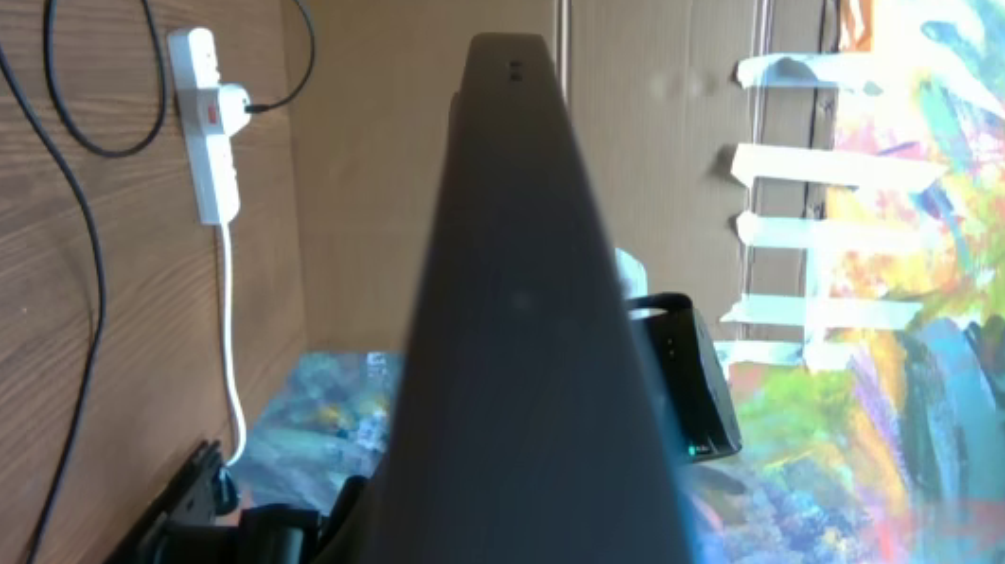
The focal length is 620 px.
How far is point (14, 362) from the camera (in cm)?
40.2
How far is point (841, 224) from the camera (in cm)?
101.6
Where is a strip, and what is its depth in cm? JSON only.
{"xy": [826, 167], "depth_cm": 99.6}
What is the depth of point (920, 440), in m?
1.097
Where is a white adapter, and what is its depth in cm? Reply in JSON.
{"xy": [212, 101], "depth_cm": 62.0}
